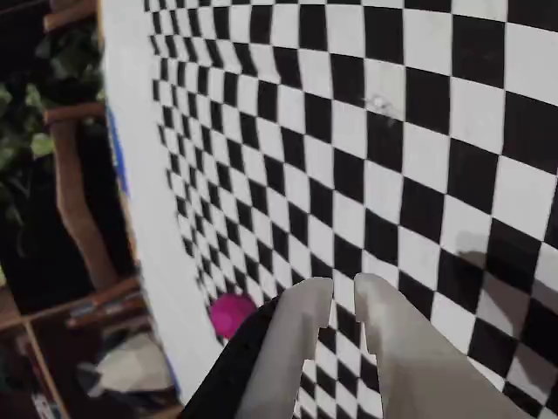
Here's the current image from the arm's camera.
Q1. How far back is the point at 21,76 relative to the point at 180,381, as seen by the camera?
(A) 11 cm
(B) 7 cm
A1. A

Q2. What's the distance from my viewpoint to the point at 87,312?
(A) 114 cm
(B) 239 cm
A2. A

Q3. Find which of the point at 57,128 and the point at 62,306 lies farther from the camera.
(A) the point at 62,306
(B) the point at 57,128
A3. A

Q4. Tell me which of the point at 241,173 and the point at 9,271 sits nearer to the lens.
(A) the point at 9,271
(B) the point at 241,173
A4. B

Q5. How far do you reckon the point at 87,312 is from the point at 57,128?
(A) 61 cm
(B) 90 cm
A5. A

Q6. Estimate how far the point at 9,271 lies from the point at 241,173 in the physical scene.
(A) 100 cm
(B) 174 cm
A6. A

Q7. how far apart the point at 62,306 and the point at 180,381
(A) 70 cm
(B) 123 cm
A7. A

